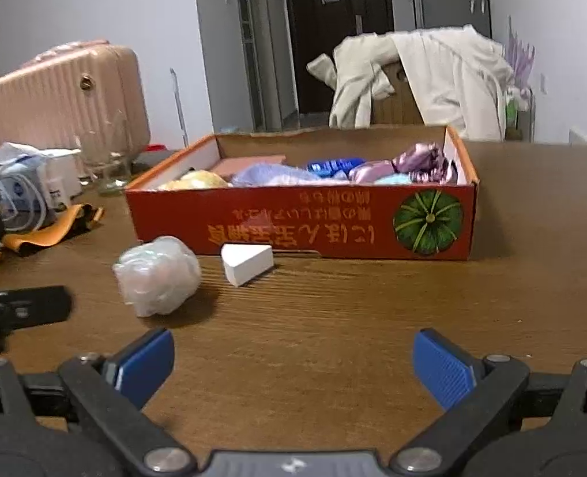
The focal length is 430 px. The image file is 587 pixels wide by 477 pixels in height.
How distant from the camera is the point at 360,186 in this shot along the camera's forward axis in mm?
334

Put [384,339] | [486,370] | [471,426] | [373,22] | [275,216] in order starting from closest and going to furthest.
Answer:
1. [471,426]
2. [486,370]
3. [384,339]
4. [275,216]
5. [373,22]

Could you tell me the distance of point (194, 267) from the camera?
321 mm

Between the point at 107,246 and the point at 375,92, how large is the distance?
93.4 cm

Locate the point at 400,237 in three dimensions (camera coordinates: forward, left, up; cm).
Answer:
(34.7, -8.8, 0.1)

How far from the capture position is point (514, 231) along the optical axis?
1.248 ft

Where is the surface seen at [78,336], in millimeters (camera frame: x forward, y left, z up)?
(305, 171, -78)

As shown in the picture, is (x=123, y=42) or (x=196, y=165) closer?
(x=196, y=165)

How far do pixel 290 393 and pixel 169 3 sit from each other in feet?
9.678

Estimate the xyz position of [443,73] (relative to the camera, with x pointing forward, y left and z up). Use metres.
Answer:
(1.081, -0.416, 0.458)

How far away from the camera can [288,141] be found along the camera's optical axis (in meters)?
0.562

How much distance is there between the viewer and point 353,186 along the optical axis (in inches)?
13.21

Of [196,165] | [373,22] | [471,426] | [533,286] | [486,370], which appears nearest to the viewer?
[471,426]

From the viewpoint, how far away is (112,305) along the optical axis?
0.342 metres

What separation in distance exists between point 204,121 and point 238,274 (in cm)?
272.3

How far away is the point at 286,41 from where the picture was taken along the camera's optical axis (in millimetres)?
4413

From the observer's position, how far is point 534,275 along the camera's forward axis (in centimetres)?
31.1

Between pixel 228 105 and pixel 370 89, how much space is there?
216.4 centimetres

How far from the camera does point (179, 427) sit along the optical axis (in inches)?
8.71

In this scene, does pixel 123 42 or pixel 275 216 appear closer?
pixel 275 216

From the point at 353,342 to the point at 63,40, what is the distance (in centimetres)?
350.6

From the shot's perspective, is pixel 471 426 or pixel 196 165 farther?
pixel 196 165

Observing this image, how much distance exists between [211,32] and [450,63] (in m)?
2.207
